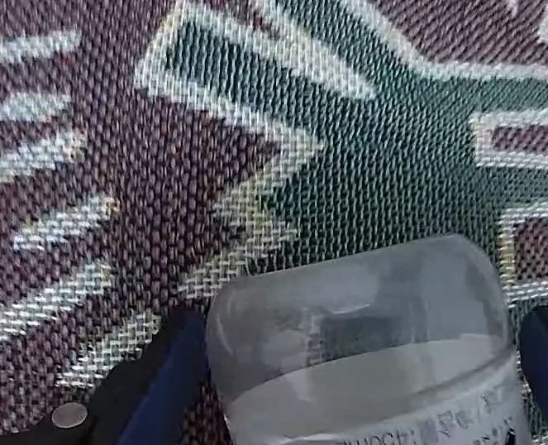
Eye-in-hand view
(1) camera distance: the spot at pixel column 190, row 137 less than the spot at pixel column 115, row 428? Write 1 for yes and 0 for no.
Solution: 0
(2) The spot at pixel column 13, row 107: more than 10 in from the lens or not? Write 1 for yes and 0 for no.
Solution: 0
(3) depth from camera for the spot at pixel column 345, row 62
Solution: About 6 in.
(4) how far is the spot at pixel column 306, row 230 from the spot at pixel column 13, row 107 in real life
Solution: About 3 in.
(5) Give me the depth of the spot at pixel column 19, row 334.
Solution: About 5 in.
(6) How far off is the spot at pixel column 348, row 188 from whoever took this picture?
Solution: About 6 in.
